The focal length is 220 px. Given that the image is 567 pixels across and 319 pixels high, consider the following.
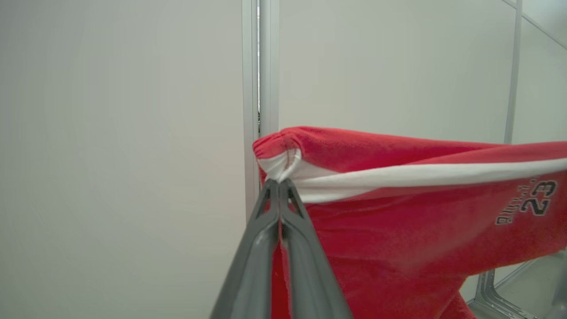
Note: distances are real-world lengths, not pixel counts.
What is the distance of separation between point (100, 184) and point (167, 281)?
210 mm

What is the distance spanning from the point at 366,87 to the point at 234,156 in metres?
0.361

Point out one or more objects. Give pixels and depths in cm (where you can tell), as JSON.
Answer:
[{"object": "garment", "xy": [398, 230]}, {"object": "metal seam post", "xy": [259, 66], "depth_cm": 41.6}]

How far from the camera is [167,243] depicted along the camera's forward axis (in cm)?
39.4

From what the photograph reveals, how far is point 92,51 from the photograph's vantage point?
0.311 metres

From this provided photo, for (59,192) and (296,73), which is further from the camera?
(296,73)

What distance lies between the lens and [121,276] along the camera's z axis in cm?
36.8

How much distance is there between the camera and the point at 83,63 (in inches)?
12.14

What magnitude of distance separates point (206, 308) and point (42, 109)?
0.445 metres

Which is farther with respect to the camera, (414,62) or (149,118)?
(414,62)

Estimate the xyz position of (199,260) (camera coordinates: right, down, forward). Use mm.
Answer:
(-162, 179, 423)

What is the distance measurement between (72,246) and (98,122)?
20.0cm

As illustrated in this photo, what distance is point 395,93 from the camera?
0.570 m

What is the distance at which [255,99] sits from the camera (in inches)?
16.73

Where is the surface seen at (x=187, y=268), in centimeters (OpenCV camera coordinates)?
(-18.2, 19.2, 41.6)

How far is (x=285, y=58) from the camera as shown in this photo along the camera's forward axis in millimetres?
431

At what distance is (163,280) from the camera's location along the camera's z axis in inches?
15.72

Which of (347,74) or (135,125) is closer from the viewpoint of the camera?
(135,125)
